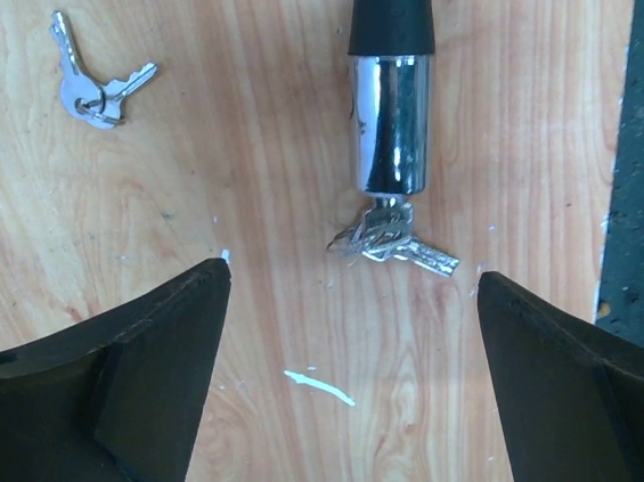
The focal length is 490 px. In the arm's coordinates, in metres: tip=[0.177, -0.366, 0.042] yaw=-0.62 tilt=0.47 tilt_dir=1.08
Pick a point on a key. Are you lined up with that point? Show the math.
Key: pixel (81, 94)
Spot straight below the gripper: (357, 238)
Gap right in the picture ≈ -0.089 m
Gap up in the picture ≈ 0.048 m
Picture right, in the arm's axes = (cos(yaw), sin(yaw)) = (cos(-0.62), sin(-0.62)) = (0.814, -0.581)
Picture up, in the arm's axes = (-sin(yaw), cos(yaw)) = (0.581, 0.814)
Move = gap right × picture right + gap up × picture up = -0.089 × (0.814, -0.581) + 0.048 × (0.581, 0.814) = (-0.045, 0.091) m
New position = tip + move = (0.177, -0.366) + (-0.045, 0.091) = (0.132, -0.275) m
Length of the move = √((-0.045)² + 0.091²) = 0.102 m
Lined up (within 0.02 m)? 0.102 ≥ 0.02, so no
